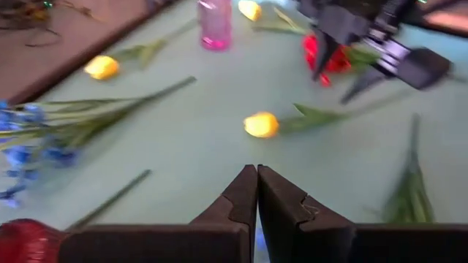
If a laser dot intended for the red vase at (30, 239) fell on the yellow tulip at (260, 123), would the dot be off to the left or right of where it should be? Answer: right
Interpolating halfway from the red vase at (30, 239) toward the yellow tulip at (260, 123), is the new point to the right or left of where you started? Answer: right
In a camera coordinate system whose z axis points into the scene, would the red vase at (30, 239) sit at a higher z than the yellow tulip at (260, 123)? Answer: no
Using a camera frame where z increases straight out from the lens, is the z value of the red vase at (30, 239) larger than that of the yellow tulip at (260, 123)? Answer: no
